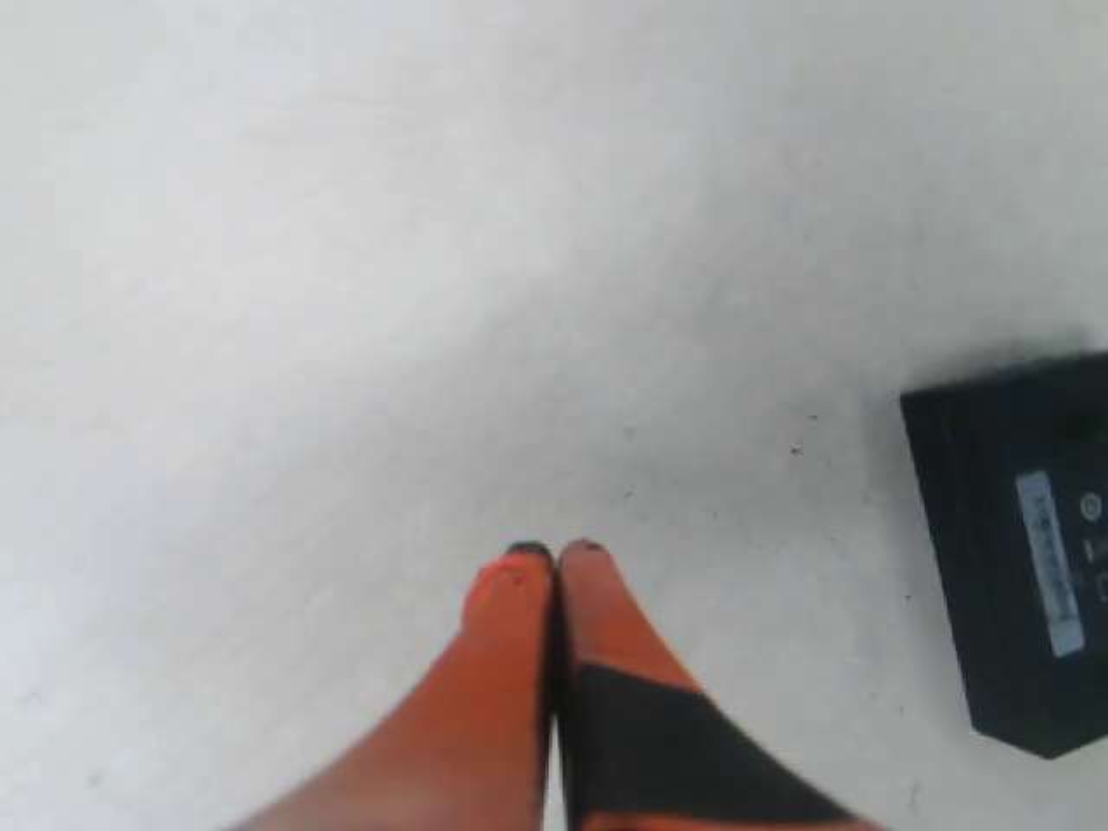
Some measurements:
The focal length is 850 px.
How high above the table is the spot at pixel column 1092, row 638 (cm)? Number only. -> 2.4
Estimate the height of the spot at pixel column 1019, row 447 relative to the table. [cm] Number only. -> 2.6
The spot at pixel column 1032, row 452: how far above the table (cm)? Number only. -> 2.5
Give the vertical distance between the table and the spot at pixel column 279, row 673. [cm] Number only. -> 0.0
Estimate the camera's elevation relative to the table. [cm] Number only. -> 17.4
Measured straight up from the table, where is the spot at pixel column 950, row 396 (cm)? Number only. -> 1.7
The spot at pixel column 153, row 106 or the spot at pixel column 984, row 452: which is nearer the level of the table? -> spot at pixel column 153, row 106
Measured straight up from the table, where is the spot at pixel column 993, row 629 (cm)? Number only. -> 1.5
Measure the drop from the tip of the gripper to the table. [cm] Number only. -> 5.9
